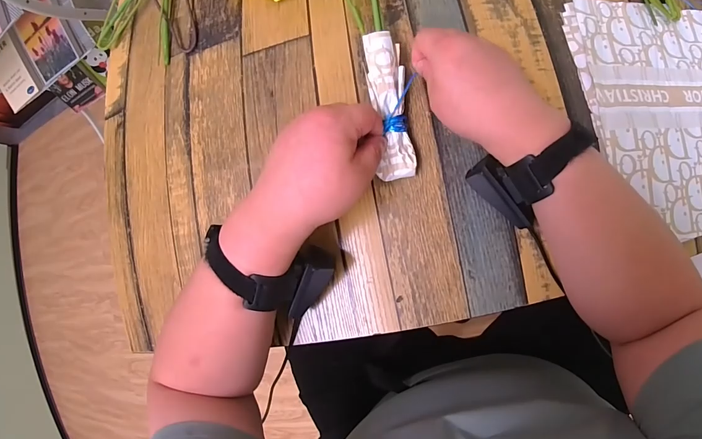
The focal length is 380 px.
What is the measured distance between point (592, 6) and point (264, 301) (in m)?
0.45

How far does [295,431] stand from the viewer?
1.14m

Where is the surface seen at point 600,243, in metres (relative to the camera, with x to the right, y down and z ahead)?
(0.186, 0.020, 0.243)

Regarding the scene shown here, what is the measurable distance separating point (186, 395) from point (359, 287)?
8.07 inches

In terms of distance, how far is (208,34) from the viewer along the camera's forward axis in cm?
42.1

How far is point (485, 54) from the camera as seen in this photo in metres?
0.27

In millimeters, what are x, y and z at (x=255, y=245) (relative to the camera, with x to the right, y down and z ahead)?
(-75, 21, 293)

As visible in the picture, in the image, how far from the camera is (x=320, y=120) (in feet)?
0.95

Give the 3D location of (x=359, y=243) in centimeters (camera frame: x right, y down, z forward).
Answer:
(0.8, 2.4, 37.5)

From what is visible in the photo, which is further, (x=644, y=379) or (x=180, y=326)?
(x=180, y=326)

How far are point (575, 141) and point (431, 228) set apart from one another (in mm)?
158

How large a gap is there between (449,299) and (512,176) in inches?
5.37

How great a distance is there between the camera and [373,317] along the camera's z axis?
368 mm

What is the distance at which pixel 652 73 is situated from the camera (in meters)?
0.29

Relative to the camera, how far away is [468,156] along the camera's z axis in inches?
13.82

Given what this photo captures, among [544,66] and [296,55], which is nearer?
[544,66]

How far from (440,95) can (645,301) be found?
0.23 m

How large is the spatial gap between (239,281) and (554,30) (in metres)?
0.40

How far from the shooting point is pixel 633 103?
0.30 meters

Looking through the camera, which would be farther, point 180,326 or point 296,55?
point 296,55

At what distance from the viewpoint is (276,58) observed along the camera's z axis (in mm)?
399
